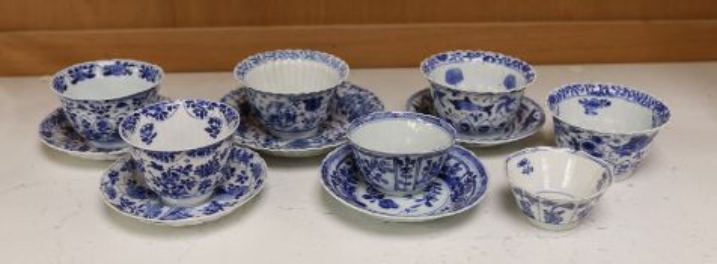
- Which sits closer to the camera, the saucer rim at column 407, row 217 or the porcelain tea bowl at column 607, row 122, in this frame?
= saucer rim
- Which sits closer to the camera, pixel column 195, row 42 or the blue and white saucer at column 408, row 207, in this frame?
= blue and white saucer at column 408, row 207
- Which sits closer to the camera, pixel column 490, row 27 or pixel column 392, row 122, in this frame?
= pixel column 392, row 122
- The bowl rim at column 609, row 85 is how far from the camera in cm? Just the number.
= 96.8
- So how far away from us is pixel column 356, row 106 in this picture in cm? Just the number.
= 99.6
